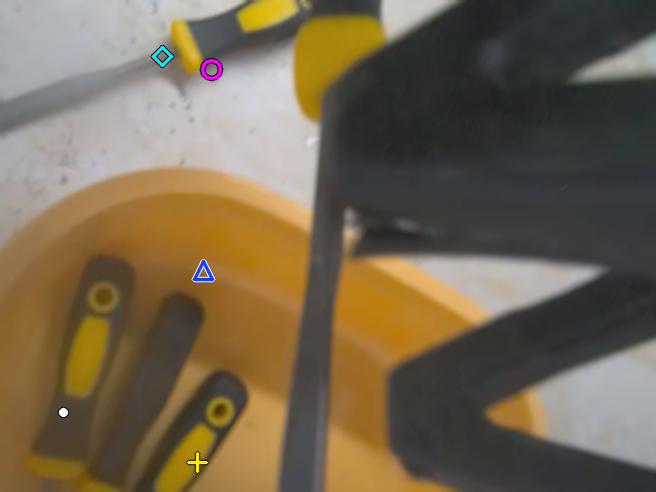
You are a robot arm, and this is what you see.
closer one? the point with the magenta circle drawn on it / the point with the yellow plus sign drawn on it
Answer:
The point with the yellow plus sign drawn on it
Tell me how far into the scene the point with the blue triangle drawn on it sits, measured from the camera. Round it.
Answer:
20 cm
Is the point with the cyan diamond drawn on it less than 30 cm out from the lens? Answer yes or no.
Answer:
Yes
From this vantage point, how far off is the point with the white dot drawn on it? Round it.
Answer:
18 cm
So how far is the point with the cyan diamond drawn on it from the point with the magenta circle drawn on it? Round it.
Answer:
2 cm
